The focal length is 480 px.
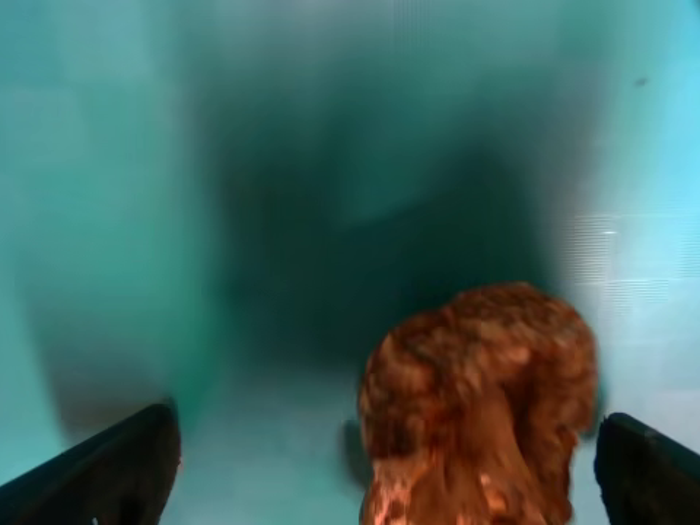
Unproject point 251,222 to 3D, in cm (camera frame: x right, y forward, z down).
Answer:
(-1.7, 8.6, -0.7)

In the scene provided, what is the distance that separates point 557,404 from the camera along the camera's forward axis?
0.244ft

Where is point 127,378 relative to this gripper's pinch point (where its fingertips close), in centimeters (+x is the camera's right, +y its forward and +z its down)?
(-5.3, 0.7, -1.0)

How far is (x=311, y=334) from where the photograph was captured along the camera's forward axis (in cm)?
9.4

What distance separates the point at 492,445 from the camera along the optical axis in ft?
0.230

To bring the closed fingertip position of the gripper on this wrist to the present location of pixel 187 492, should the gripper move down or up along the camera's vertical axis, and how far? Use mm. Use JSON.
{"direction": "down", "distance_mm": 19}

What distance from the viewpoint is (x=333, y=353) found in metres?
0.095

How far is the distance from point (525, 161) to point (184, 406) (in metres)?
0.084

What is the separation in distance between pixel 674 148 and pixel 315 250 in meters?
0.064

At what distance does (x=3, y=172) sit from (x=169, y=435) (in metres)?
0.056

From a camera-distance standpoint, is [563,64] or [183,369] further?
[183,369]

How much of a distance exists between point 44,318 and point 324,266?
5.7cm

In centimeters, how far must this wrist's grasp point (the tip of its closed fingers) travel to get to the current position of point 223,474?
4.1

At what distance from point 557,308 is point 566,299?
0.037ft

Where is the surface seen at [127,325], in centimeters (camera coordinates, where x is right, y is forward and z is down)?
(-4.4, 9.7, 1.3)

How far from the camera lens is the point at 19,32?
0.257ft

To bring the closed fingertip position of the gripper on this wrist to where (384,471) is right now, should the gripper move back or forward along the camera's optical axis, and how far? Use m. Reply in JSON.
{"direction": "back", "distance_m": 0.022}

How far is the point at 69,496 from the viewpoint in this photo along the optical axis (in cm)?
6.7

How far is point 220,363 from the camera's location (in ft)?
0.323

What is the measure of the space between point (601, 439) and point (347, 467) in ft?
0.178

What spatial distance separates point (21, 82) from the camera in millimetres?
81

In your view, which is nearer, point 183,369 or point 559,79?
point 559,79

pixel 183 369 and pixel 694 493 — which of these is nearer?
pixel 694 493

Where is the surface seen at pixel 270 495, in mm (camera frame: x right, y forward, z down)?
(-18, 111, 54)

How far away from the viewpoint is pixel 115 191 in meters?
0.087
